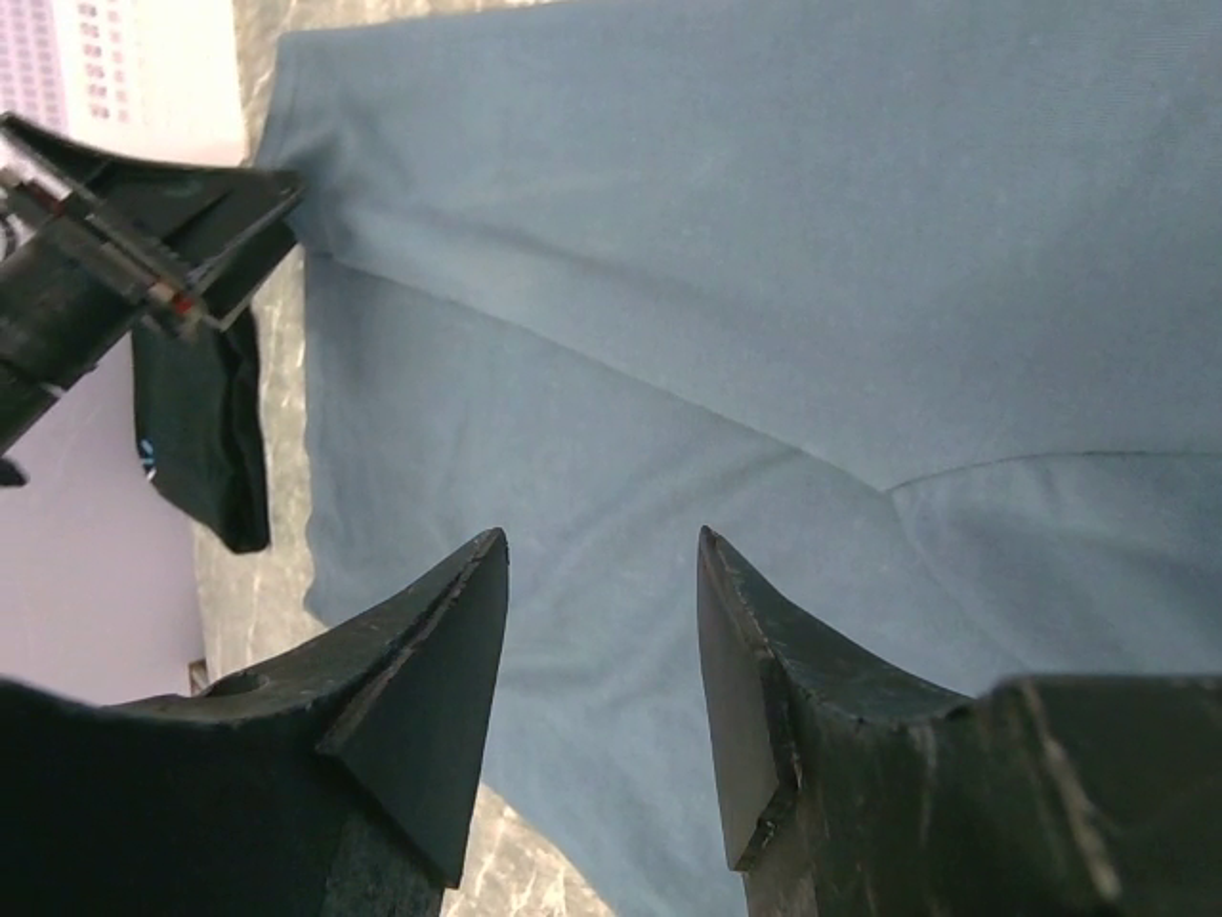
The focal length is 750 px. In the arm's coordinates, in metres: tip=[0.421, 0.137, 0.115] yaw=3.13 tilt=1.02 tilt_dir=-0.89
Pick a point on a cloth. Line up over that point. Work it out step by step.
Cloth: at (846, 287)
Going straight down, the gripper lands at: (854, 482)
Offset right in the image ≈ -0.002 m
Offset up in the image ≈ 0.055 m
Image right, in the arm's axes = (cos(yaw), sin(yaw)) = (cos(3.13), sin(3.13)) = (-1.000, 0.012)
Image up, in the arm's axes = (-sin(yaw), cos(yaw)) = (-0.012, -1.000)
Move = offset right × image right + offset up × image up = -0.002 × (-1.000, 0.012) + 0.055 × (-0.012, -1.000) = (0.001, -0.055) m
Target = tip + move = (0.421, 0.137) + (0.001, -0.055) = (0.422, 0.082) m
Length of the move = √(0.001² + (-0.055)²) = 0.055 m
Lined up already (within 0.02 m)? 0.055 ≥ 0.02, so no
